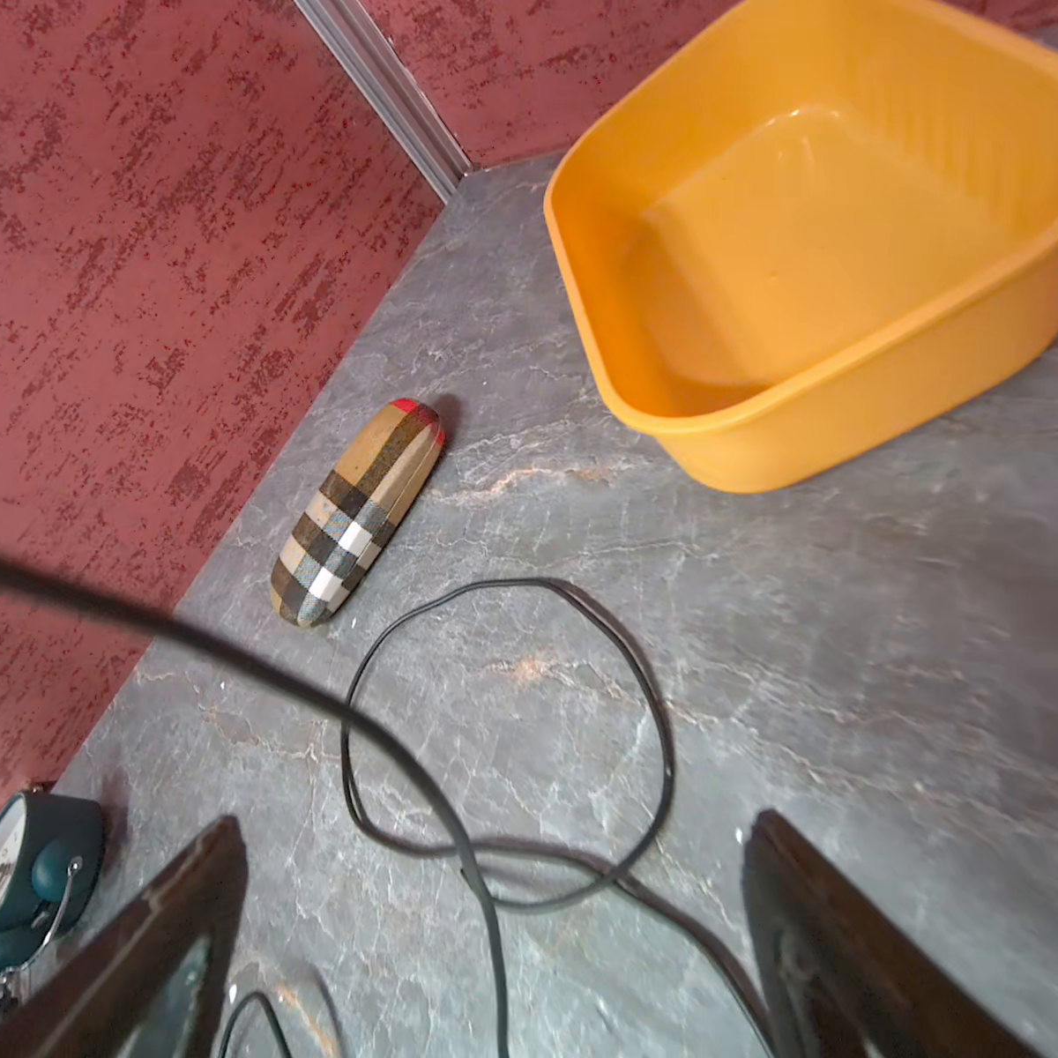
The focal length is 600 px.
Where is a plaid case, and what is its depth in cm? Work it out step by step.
Location: (352, 516)
Edge pixels: (283, 616), (428, 407)
Size in pixels = √((428 − 283)² + (616 − 407)²) = 254 px
Actual size ≈ 15.6 cm
Distance = focal length × actual size / size in pixels = 600 × 15.6 / 254 = 36.9 cm
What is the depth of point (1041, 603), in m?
0.176
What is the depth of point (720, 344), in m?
0.293
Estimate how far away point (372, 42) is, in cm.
56.8
